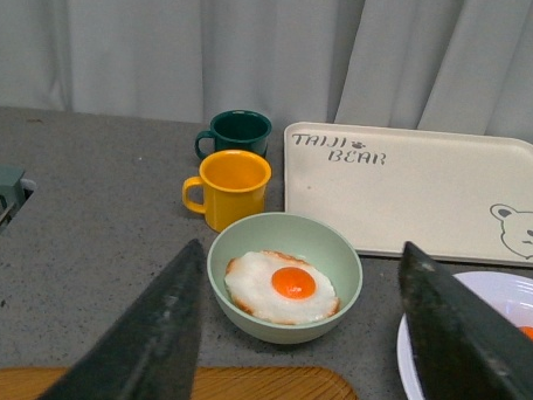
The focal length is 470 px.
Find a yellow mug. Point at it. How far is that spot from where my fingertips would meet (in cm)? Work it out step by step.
Where the fingertips would meet: pixel (300, 255), depth: about 10.2 cm
Yellow mug: pixel (234, 178), depth: about 54.0 cm
Forward = object depth - fingertip depth = 54.0 - 10.2 = 43.8 cm
Right of the fingertips: about -3.2 cm
Down from the fingertips: about -0.9 cm
Total distance = sqrt(forward^2 + right^2 + down^2) = sqrt(43.8^2 + (-3.2)^2 + (-0.9)^2) = 43.9 cm
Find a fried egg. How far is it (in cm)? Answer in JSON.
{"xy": [275, 287], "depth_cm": 42.4}
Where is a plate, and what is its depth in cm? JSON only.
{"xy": [530, 303], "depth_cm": 42.8}
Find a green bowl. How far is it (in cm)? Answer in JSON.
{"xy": [306, 239], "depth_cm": 46.1}
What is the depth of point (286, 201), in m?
0.57
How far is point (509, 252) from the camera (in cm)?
52.0
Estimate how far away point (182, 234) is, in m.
0.52
